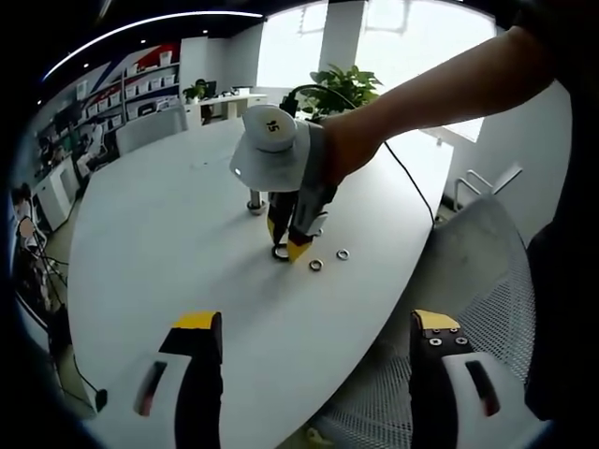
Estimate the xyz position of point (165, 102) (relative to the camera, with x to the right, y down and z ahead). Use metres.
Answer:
(-2.903, -2.540, 2.531)

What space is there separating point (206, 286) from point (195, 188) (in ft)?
0.909

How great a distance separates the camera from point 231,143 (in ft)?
2.124

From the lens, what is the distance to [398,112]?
0.162 metres

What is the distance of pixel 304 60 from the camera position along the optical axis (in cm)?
236.4

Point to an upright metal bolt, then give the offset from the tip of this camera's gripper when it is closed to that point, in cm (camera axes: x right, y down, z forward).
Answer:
(255, 204), offset (-10.1, -10.3, 22.3)

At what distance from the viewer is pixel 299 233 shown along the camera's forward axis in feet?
0.768

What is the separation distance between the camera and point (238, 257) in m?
0.273

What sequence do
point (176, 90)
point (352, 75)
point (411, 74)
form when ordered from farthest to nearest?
1. point (176, 90)
2. point (411, 74)
3. point (352, 75)

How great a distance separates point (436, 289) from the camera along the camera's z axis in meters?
0.254

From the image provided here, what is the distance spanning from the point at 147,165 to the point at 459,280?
90.9 centimetres

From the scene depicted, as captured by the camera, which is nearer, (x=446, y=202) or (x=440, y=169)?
(x=440, y=169)

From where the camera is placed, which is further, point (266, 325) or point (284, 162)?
point (266, 325)

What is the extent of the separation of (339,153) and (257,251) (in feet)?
0.599

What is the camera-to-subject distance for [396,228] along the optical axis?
0.361m

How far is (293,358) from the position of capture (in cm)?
17.9

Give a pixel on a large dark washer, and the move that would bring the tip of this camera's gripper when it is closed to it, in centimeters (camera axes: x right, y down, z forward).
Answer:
(280,253), offset (-4.8, -2.4, 17.2)

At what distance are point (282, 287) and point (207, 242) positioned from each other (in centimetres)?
14.5

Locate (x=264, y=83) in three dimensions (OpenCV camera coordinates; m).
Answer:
(-0.894, -2.827, 3.009)
